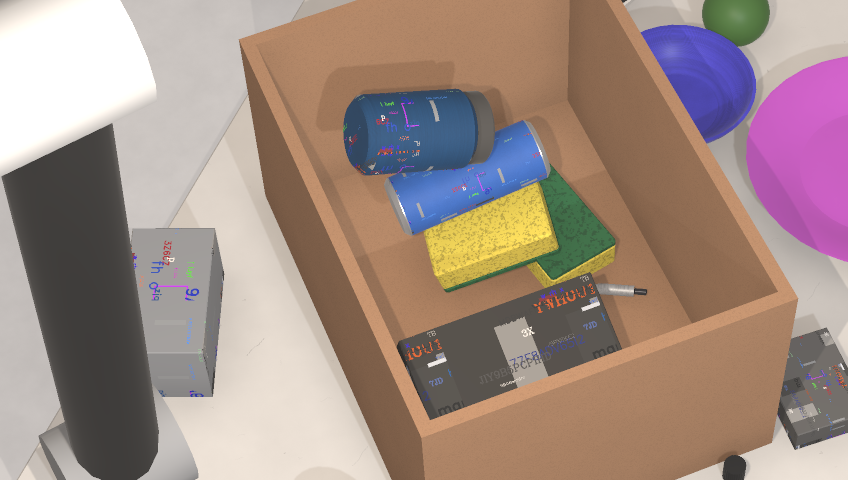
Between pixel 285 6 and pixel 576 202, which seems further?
pixel 285 6

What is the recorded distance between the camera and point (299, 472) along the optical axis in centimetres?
183.3

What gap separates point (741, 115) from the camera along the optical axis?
1982 millimetres

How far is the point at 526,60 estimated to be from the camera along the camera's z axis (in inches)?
77.27

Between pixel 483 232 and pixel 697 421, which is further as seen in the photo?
pixel 483 232

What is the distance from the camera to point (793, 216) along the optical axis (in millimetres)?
1936

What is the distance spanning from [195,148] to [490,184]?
107.2 centimetres

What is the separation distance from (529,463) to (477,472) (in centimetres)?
4.5

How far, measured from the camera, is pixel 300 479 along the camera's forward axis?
6.002 ft

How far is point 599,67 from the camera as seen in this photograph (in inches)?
74.83

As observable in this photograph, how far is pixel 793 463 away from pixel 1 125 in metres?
0.940

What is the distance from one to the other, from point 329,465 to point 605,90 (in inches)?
15.61

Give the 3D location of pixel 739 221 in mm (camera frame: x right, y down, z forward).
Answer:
(239, -14, 1690)

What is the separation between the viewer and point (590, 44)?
1.903 m

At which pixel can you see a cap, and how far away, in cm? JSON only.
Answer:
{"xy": [734, 468], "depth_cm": 179.8}

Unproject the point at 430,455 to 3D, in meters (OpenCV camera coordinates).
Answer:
(0.005, 0.157, 1.622)

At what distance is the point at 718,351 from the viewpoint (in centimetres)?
166.7

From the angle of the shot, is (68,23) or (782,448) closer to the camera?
(68,23)
